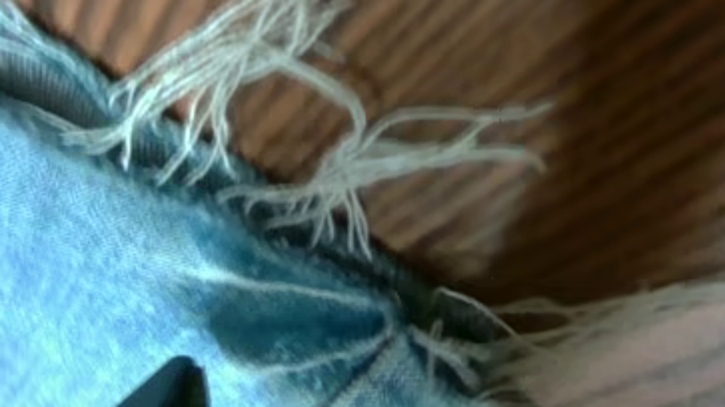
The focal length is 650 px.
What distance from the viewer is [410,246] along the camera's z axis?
0.261 ft

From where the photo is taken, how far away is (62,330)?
0.116m

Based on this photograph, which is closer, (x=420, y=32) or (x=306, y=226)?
(x=420, y=32)

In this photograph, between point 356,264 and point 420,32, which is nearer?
point 420,32

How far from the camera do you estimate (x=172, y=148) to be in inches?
3.03

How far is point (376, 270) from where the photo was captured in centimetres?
8.3

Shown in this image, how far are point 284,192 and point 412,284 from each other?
20 millimetres

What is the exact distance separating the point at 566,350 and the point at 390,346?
0.023 meters

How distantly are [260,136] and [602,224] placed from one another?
0.039 m

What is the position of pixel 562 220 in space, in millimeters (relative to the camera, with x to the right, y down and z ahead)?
(22, 2, 72)

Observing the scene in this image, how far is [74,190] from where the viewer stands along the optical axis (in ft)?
0.280

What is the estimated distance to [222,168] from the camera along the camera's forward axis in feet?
0.254

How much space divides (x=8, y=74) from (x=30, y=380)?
0.087 m

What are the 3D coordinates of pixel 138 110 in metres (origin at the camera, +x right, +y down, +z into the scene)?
(-0.026, -0.011, 0.074)

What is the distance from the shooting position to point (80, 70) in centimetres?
7.2

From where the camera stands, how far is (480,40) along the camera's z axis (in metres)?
0.059

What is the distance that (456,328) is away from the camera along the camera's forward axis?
8.7 centimetres

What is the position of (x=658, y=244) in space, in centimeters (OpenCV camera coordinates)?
(3.2, 0.4, 7.1)

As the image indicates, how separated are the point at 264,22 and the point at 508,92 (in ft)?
0.081
